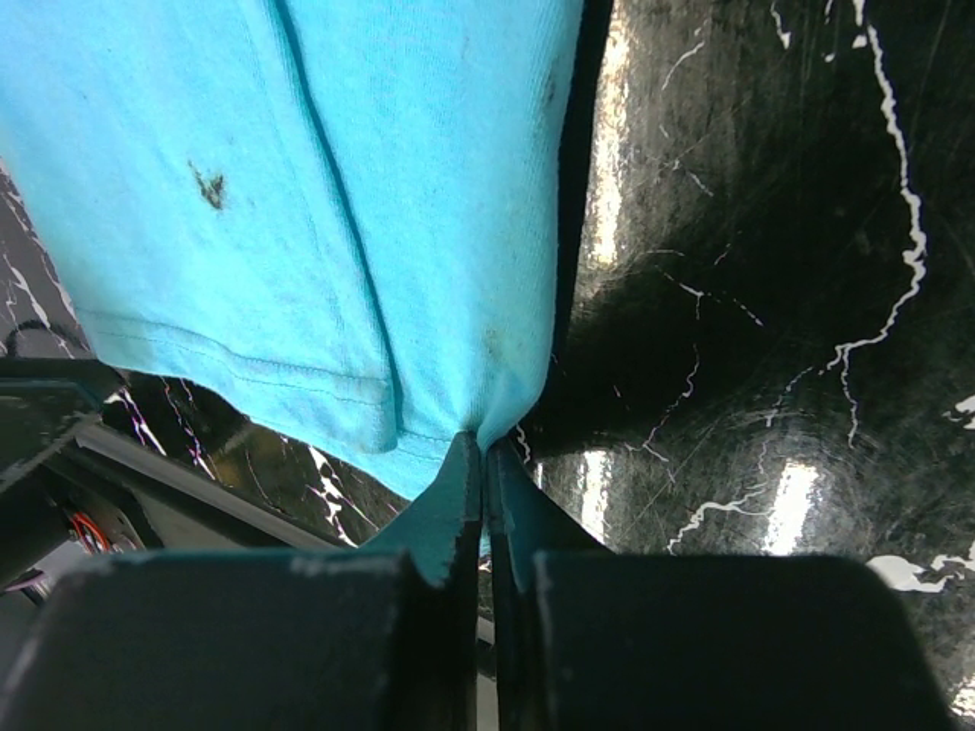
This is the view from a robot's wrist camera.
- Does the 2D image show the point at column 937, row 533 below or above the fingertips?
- below
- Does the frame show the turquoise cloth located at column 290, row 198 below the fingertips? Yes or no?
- no
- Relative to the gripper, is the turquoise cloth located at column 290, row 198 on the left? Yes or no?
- yes
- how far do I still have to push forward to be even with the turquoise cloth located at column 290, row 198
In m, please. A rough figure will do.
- 0.03 metres
